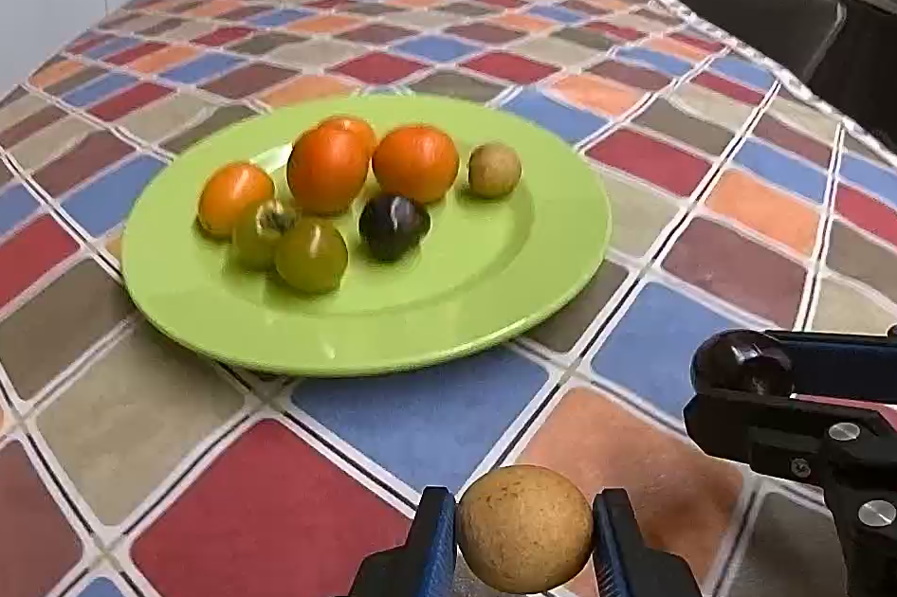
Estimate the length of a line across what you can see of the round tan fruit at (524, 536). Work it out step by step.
True span ≈ 2.7 cm
Edges: (524, 463), (524, 594)
Span in the image = 594 - 463 = 131 px
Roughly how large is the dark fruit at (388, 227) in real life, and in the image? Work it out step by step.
True span ≈ 2.7 cm
Edges: (369, 255), (409, 199)
Span in the image = √((409 - 369)² + (255 - 199)²) = 69 px
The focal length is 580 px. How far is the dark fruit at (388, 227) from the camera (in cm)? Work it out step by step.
Distance = focal length · true span / span in the image = 580 · 2.7 / 69 = 22.7 cm
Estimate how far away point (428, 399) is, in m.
0.193
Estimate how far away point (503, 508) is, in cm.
11.0
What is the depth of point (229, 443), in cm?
17.0
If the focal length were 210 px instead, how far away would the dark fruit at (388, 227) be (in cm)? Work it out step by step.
Distance = focal length · true span / span in the image = 210 · 2.7 / 69 = 8.2 cm
